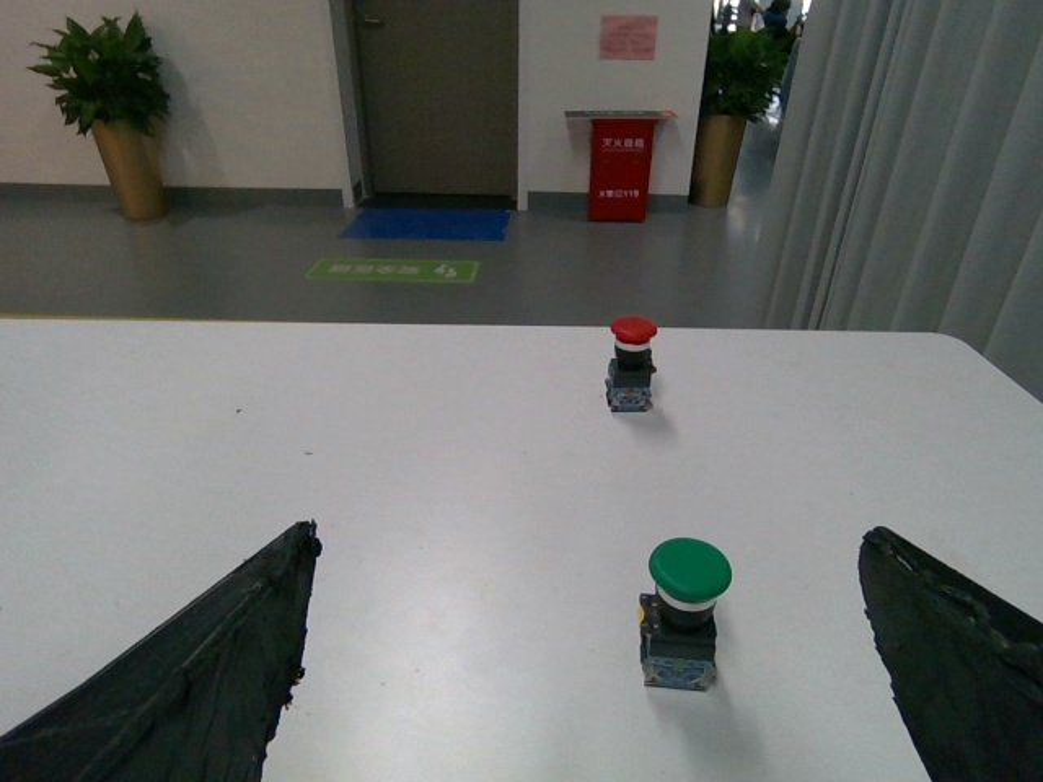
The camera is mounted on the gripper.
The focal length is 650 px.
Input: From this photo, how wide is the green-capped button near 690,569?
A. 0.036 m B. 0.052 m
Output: A
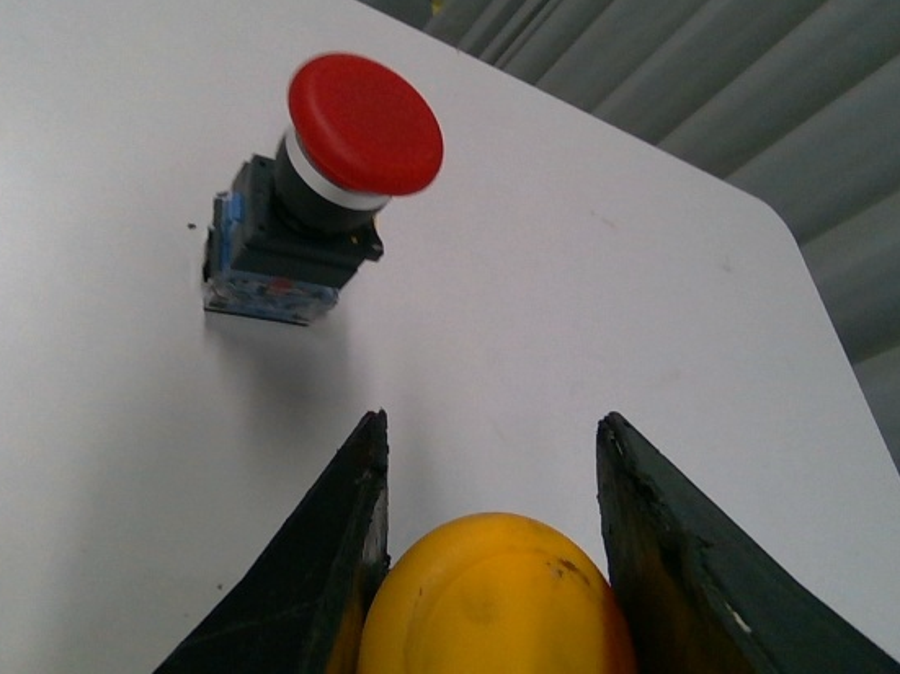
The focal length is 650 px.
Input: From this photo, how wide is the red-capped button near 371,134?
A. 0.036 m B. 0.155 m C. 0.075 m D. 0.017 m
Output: A
